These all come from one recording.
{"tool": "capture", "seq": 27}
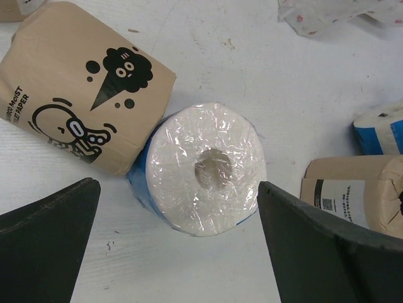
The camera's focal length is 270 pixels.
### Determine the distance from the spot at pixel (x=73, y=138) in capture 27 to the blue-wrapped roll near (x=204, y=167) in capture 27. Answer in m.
around 0.103 m

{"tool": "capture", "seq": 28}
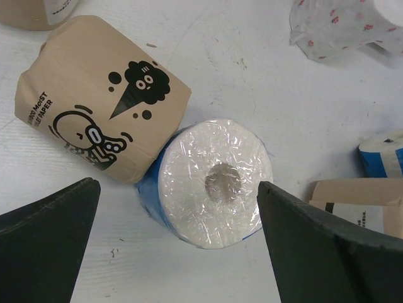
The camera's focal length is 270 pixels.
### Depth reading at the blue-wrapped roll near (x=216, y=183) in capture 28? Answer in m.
around 0.228 m

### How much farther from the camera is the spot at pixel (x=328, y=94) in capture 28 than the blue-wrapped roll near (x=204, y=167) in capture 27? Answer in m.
0.217 m

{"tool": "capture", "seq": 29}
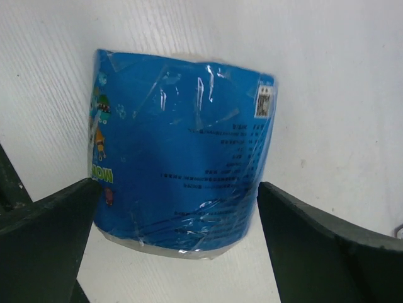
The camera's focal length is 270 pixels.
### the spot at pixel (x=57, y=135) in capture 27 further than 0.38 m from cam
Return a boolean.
false

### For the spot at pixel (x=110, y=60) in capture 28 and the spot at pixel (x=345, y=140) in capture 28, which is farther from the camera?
the spot at pixel (x=345, y=140) in capture 28

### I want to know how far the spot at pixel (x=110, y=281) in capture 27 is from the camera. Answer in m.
around 0.282 m

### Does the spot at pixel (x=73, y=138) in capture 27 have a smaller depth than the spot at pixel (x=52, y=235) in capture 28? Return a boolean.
false

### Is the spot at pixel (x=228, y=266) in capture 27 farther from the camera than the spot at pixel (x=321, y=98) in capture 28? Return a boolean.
false

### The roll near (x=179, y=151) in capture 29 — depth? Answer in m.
around 0.126 m

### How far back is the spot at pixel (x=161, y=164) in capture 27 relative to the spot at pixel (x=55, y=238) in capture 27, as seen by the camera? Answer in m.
around 0.107 m

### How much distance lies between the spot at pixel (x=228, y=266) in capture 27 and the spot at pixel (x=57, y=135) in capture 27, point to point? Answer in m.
around 0.256 m

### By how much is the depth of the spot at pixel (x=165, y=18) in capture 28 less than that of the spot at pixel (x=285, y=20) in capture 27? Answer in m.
0.070 m

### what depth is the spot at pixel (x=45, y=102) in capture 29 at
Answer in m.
around 0.202 m

